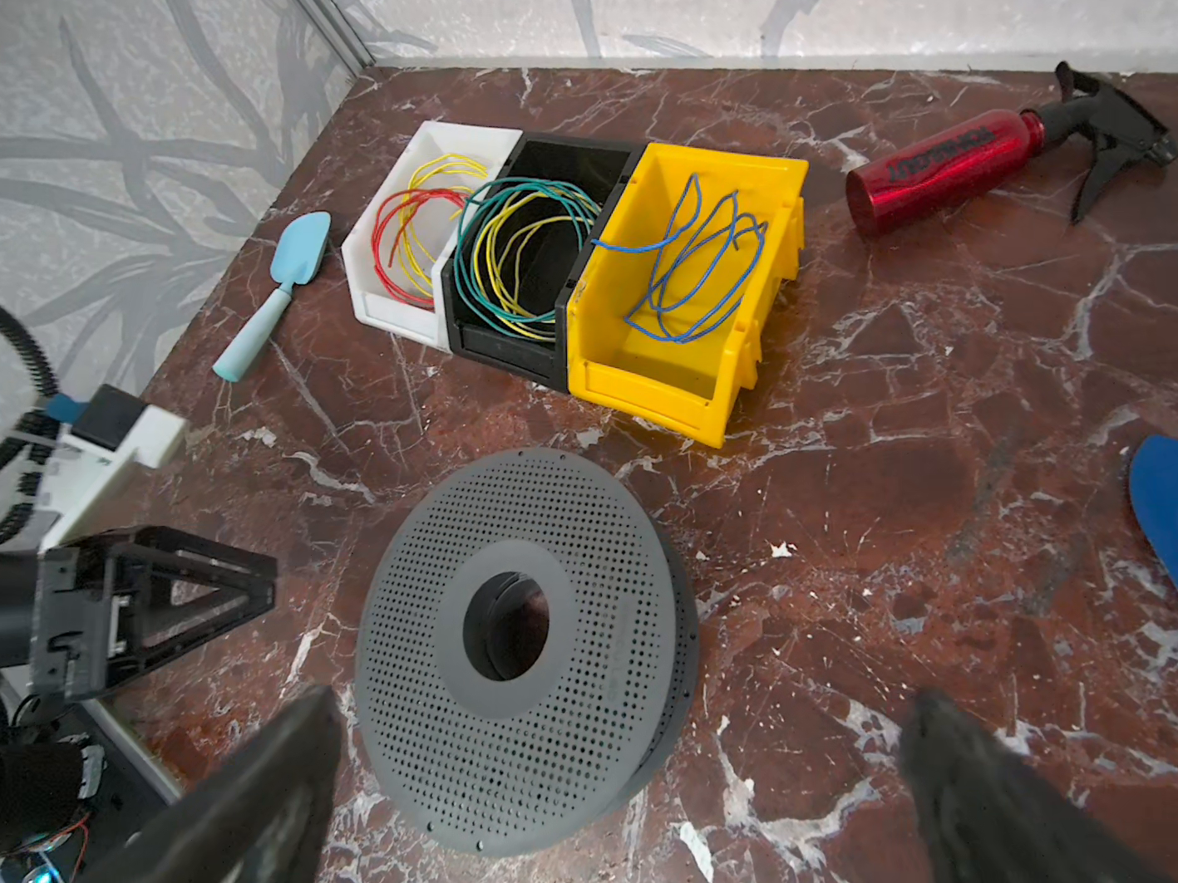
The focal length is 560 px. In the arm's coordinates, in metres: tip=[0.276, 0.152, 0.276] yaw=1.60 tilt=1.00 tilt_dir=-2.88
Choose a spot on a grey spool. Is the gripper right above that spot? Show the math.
Grey spool: pixel (504, 754)
Spot straight below the gripper: (764, 710)
Gap right in the picture ~ -0.129 m
Gap up in the picture ~ -0.018 m
Picture right, in the arm's axes = (cos(yaw), sin(yaw)) = (cos(1.60), sin(1.60)) = (-0.029, 1.000)
Picture up, in the arm's axes = (-sin(yaw), cos(yaw)) = (-1.000, -0.029)
Move = gap right * picture right + gap up * picture up = -0.129 * (-0.029, 1.000) + (-0.018) * (-1.000, -0.029) = (0.022, -0.128) m
Target = tip + move = (0.276, 0.152) + (0.022, -0.128) = (0.298, 0.024) m
Length of the move = sqrt(0.022**2 + (-0.128)**2) = 0.130 m
Lined up (within 0.02 m)? 0.130 >= 0.02, so no
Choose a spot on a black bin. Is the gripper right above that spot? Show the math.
Black bin: pixel (564, 159)
Spot straight below the gripper: (764, 710)
Gap right in the picture ~ -0.106 m
Gap up in the picture ~ 0.377 m
Picture right, in the arm's axes = (cos(yaw), sin(yaw)) = (cos(1.60), sin(1.60)) = (-0.029, 1.000)
Picture up, in the arm's axes = (-sin(yaw), cos(yaw)) = (-1.000, -0.029)
Move = gap right * picture right + gap up * picture up = -0.106 * (-0.029, 1.000) + 0.377 * (-1.000, -0.029) = (-0.374, -0.117) m
Target = tip + move = (0.276, 0.152) + (-0.374, -0.117) = (-0.098, 0.035) m
Length of the move = sqrt((-0.374)**2 + (-0.117)**2) = 0.392 m
Lined up (within 0.02 m)? 0.392 >= 0.02, so no
